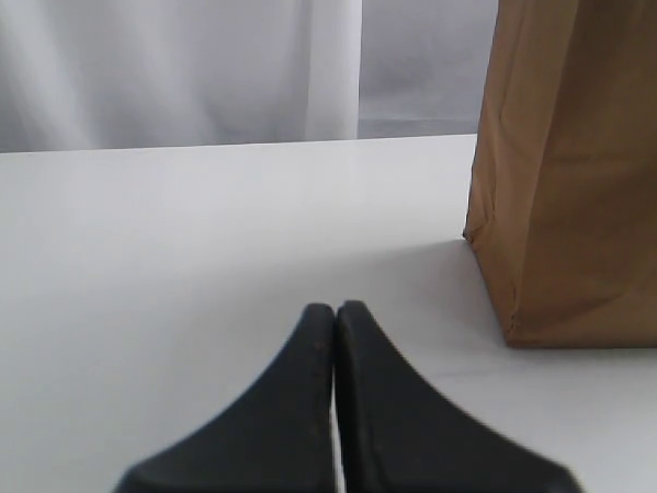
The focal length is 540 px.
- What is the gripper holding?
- The gripper isn't holding anything.
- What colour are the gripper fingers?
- Black
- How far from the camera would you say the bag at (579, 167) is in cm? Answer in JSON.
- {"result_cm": 28.7}
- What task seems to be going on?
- No clear task can be seen, though the gripper may be about to approach the object on the right.
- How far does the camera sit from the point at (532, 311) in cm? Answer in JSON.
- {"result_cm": 34.0}
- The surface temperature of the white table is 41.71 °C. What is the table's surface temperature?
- 41.71 °C
